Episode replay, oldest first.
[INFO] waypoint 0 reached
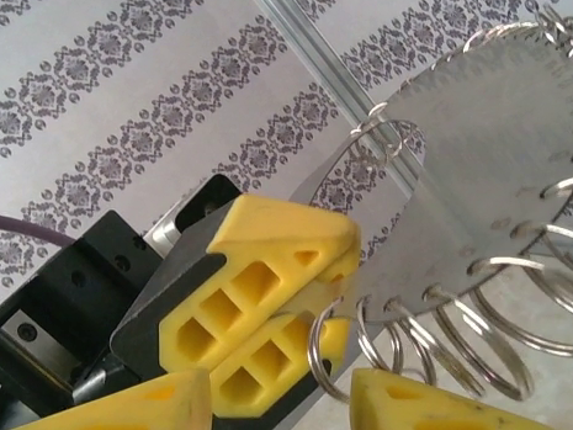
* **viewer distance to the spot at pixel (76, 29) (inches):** 26.8
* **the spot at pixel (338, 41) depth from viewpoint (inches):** 29.3
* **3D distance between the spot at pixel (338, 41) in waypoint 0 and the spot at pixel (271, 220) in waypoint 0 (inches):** 26.5
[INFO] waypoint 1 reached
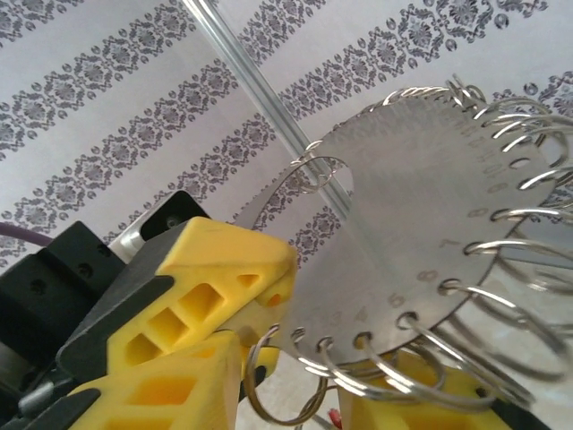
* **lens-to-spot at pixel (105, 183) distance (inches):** 25.7
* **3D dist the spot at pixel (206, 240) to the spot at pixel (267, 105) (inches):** 27.4
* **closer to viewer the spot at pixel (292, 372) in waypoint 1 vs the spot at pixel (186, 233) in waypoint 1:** spot at pixel (186, 233) in waypoint 1
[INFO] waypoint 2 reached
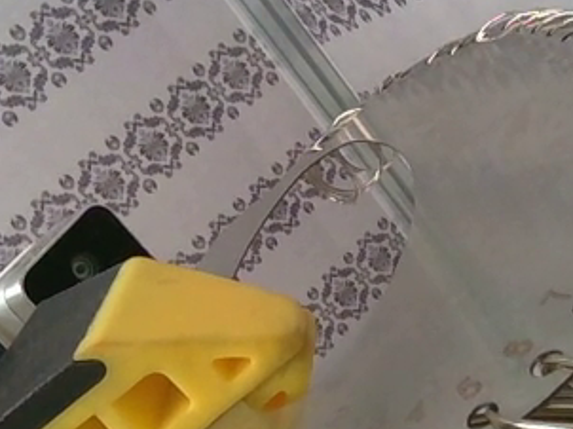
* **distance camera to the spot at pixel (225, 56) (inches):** 31.4
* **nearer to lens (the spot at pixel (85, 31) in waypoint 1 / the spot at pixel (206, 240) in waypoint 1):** spot at pixel (206, 240) in waypoint 1
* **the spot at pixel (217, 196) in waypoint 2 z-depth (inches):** 31.3
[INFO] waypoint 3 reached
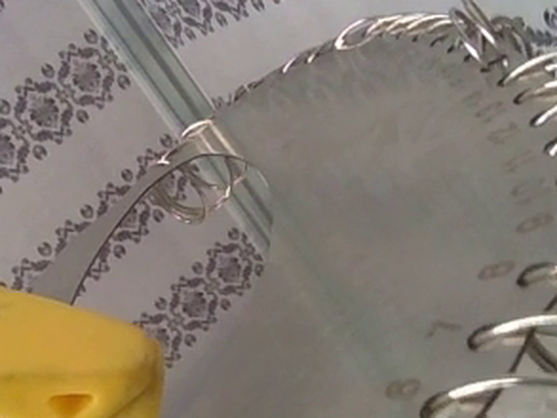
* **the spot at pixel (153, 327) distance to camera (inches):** 31.8
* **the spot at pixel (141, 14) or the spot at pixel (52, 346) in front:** spot at pixel (52, 346)
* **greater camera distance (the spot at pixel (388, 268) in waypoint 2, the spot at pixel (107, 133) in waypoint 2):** spot at pixel (388, 268) in waypoint 2
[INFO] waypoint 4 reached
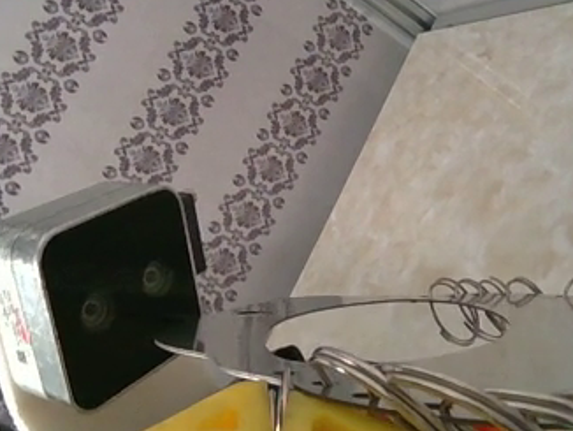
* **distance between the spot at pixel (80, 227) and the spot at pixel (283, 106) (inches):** 26.4
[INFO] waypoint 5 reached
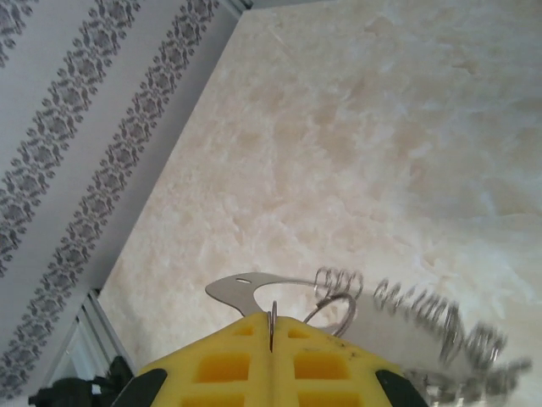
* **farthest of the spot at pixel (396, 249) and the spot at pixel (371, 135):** spot at pixel (371, 135)
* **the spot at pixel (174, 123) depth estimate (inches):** 29.7
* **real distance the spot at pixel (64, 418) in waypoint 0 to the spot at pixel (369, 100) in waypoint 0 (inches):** 30.5
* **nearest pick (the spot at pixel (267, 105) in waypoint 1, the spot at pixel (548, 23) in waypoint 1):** spot at pixel (548, 23) in waypoint 1
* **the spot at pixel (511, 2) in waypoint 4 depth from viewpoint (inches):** 27.1
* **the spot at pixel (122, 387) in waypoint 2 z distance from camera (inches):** 4.8
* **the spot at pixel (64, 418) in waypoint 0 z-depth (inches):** 2.8
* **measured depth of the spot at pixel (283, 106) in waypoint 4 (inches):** 31.6
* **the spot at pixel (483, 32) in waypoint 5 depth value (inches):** 14.5
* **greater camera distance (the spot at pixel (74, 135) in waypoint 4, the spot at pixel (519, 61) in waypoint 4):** spot at pixel (74, 135) in waypoint 4
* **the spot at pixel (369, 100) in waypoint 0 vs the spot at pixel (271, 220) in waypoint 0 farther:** spot at pixel (369, 100) in waypoint 0
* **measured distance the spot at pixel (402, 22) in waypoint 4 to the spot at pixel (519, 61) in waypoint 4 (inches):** 9.5
